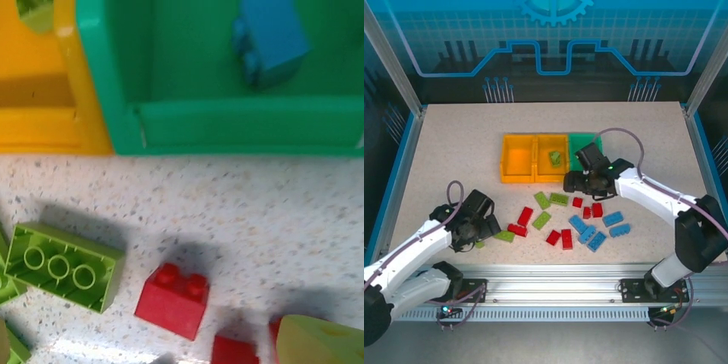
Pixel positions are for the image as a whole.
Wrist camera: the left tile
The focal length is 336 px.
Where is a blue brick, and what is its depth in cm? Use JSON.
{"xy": [272, 39], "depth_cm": 13.9}
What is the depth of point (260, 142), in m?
0.140
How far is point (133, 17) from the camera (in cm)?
14.3
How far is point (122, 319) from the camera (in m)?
0.200
